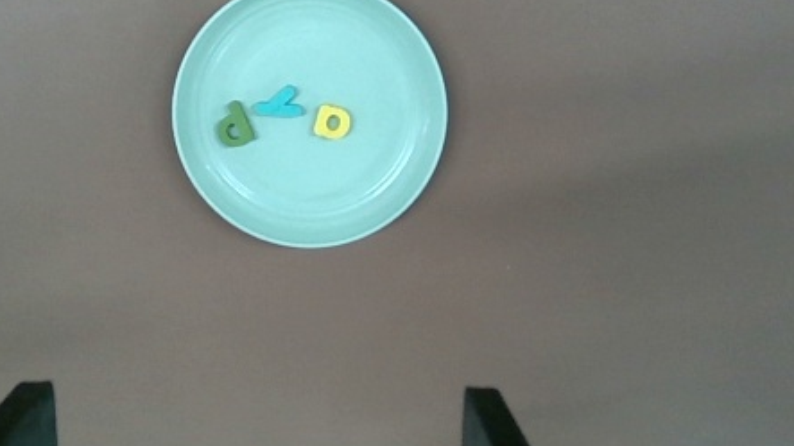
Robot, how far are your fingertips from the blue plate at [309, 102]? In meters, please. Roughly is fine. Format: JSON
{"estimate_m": 0.37}
